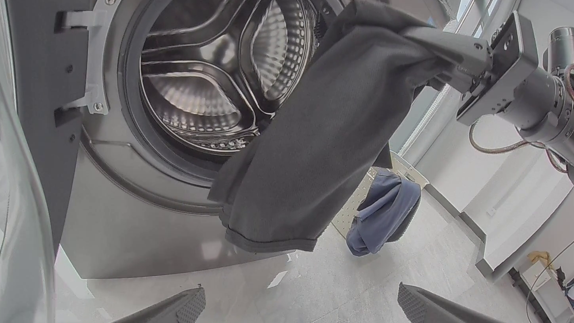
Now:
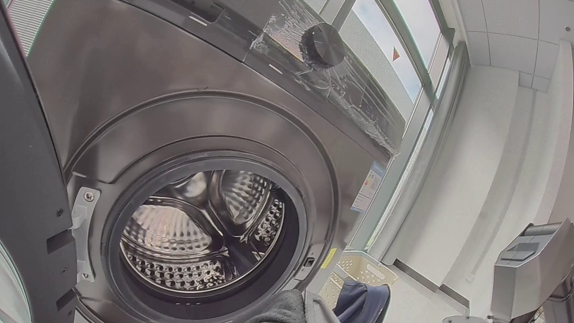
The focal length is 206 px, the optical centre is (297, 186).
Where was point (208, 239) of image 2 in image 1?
[237, 115]
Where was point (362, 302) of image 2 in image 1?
[395, 194]
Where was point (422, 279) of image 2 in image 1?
[445, 202]
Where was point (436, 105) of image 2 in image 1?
[486, 22]
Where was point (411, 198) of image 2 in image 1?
[448, 116]
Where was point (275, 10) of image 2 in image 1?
out of view
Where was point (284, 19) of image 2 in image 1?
out of view
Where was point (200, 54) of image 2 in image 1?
out of view
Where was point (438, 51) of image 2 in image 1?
out of view
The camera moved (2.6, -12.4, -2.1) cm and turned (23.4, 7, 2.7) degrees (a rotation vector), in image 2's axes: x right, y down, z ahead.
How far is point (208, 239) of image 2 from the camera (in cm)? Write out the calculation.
Same point in image 1: (237, 115)
Lens distortion: too large to triangulate
Estimated depth ≈ 58.8 cm
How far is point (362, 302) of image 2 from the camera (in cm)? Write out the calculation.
Same point in image 1: (395, 194)
Lens distortion: too large to triangulate
Estimated depth ≈ 63.4 cm
